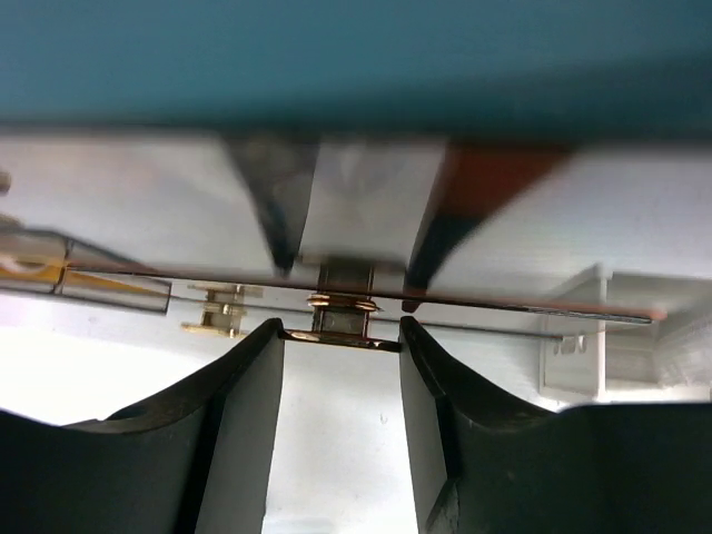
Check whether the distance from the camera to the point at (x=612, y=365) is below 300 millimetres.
yes
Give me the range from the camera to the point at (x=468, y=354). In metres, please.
0.246 metres
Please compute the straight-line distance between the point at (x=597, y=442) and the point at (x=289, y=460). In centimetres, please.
24.5 centimetres
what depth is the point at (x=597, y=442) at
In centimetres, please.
3.4 centimetres
